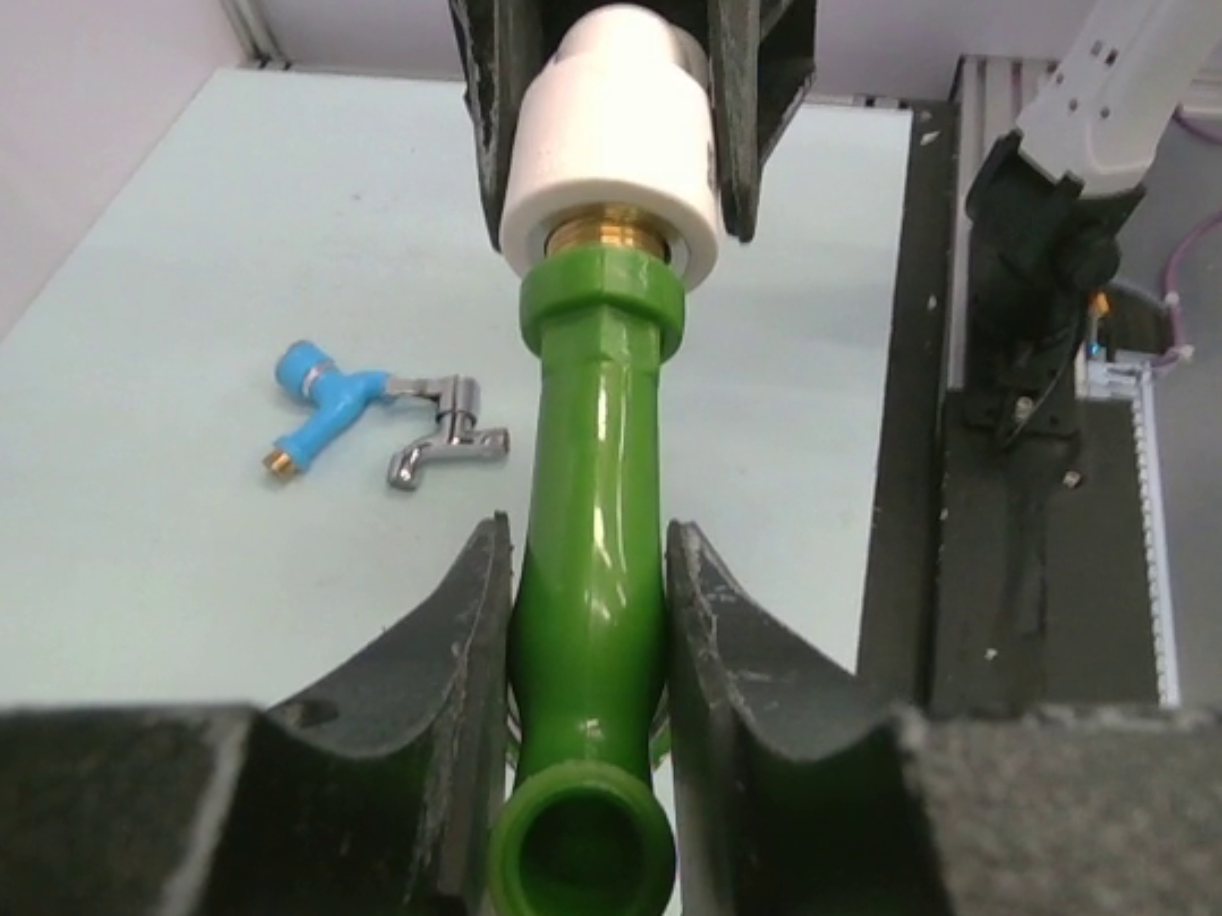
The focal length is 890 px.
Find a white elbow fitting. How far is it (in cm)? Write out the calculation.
Position in the image: (615, 130)
Endpoints: (518, 135), (713, 151)
Size in the image = sqrt((713 - 518)^2 + (151 - 135)^2) = 196 px
Actual size ≈ 3.3 cm
Distance = focal length * actual size / size in the image = 890 * 3.3 / 196 = 15.0 cm
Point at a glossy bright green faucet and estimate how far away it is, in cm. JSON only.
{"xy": [583, 867], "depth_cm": 10.7}
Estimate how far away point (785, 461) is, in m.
0.585
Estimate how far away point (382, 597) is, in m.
0.558
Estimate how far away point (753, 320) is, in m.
0.655
